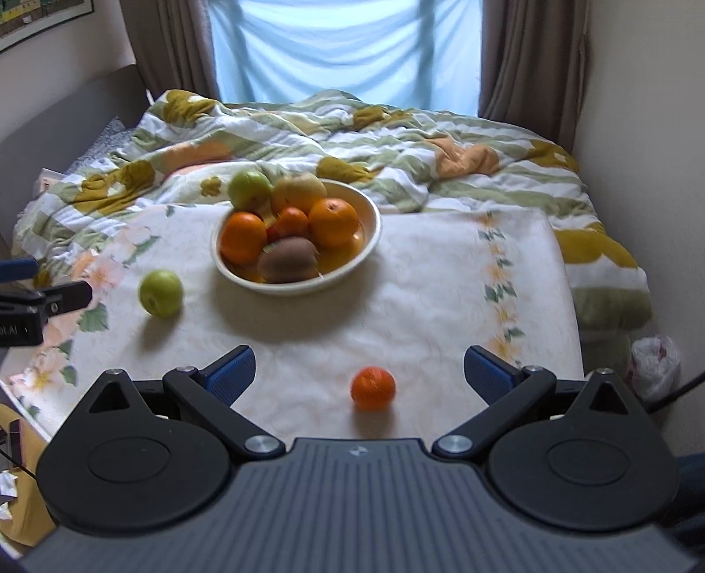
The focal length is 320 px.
farther from camera: the spot at <389, 117> than the spot at <115, 324>?
A. No B. Yes
B.
camera distance: the spot at <542, 144> less than the spot at <221, 276>?
A. Yes B. No
B.
What's the z-distance of the spot at <391, 416> from the camera?
A. 6.0 inches B. 2.3 inches C. 3.7 inches D. 9.5 inches
D.
